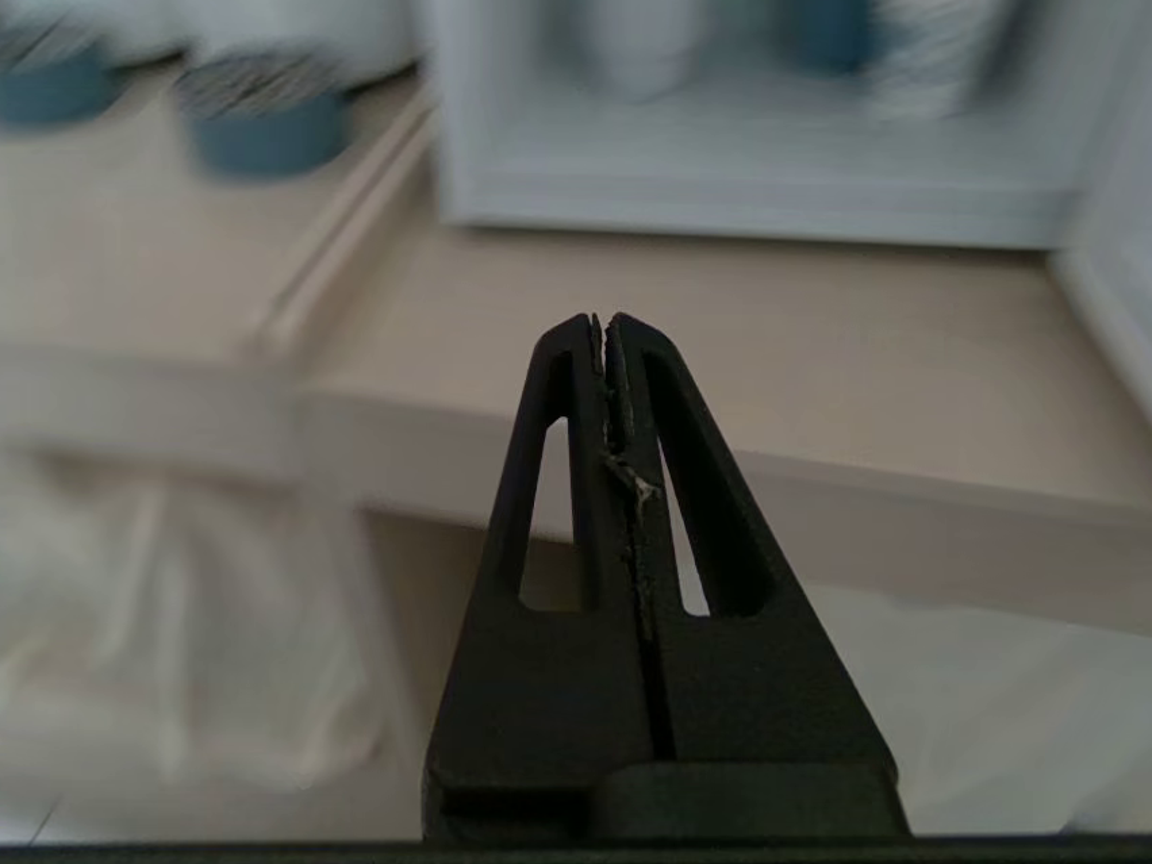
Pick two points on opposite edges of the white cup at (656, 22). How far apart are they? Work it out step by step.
Actual span ≈ 7.3 cm
Opposite edges: (587, 22), (709, 22)
Span in the image = 709 - 587 = 122 px
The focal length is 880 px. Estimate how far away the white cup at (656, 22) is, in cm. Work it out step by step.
Distance from the camera = focal length × actual span / span in the image = 880 × 7.3 / 122 = 52.7 cm
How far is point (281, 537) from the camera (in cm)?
77.5
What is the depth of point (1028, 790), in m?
0.664
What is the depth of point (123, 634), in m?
0.836
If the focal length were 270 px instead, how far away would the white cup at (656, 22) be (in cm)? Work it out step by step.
Distance from the camera = focal length × actual span / span in the image = 270 × 7.3 / 122 = 16.2 cm
